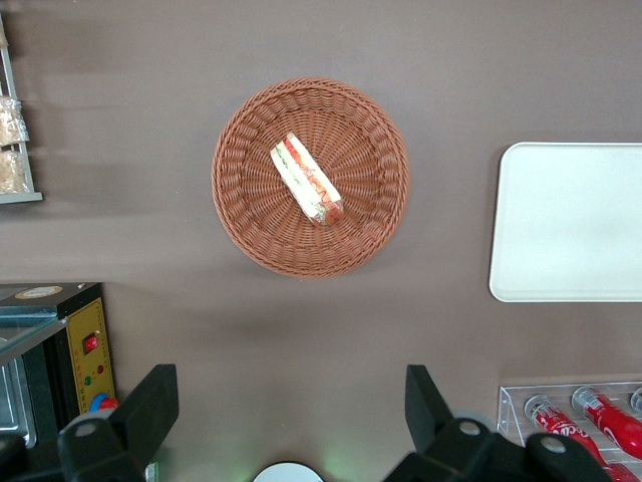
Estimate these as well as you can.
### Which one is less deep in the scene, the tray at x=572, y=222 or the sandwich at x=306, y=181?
The nearer one is the sandwich.

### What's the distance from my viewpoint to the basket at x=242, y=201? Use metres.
Roughly 0.615m from the viewpoint.

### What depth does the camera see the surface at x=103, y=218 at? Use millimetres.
Around 635mm.

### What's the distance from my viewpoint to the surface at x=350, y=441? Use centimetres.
The depth is 72.4cm.

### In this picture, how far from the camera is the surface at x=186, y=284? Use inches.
The camera is 26.0in from the surface at x=186, y=284.

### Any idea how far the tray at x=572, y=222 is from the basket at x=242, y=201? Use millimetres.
~545mm

